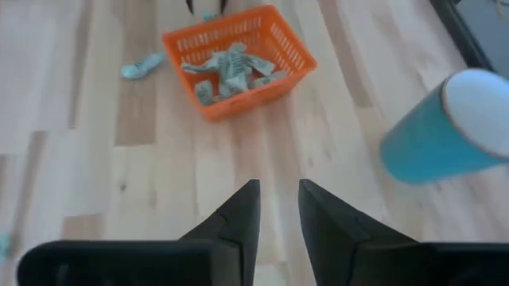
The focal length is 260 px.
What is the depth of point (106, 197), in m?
0.27
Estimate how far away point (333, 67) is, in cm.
38.2
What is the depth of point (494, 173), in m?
0.34
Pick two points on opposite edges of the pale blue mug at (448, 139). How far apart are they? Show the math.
Actual size ≈ 8.9 cm
Edge pixels: (437, 87), (457, 174)
Size in pixels = √((457 - 437)² + (174 - 87)²) = 89 px
